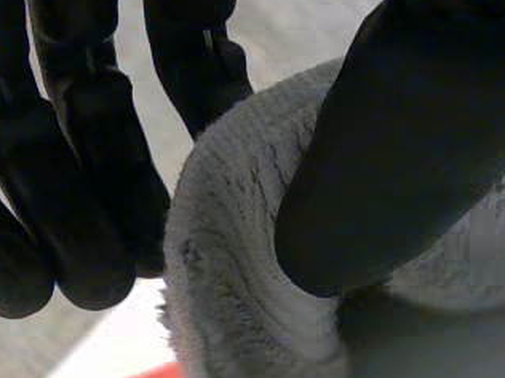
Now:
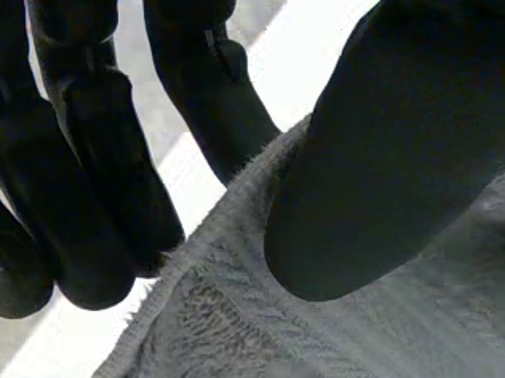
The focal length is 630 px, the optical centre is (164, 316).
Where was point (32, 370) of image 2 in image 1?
out of view
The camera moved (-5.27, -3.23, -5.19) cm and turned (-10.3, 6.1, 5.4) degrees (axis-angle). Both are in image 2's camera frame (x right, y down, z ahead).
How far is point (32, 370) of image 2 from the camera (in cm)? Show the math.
Match in image 1: out of view, so can't triangulate
Depth ≈ 57.4 cm
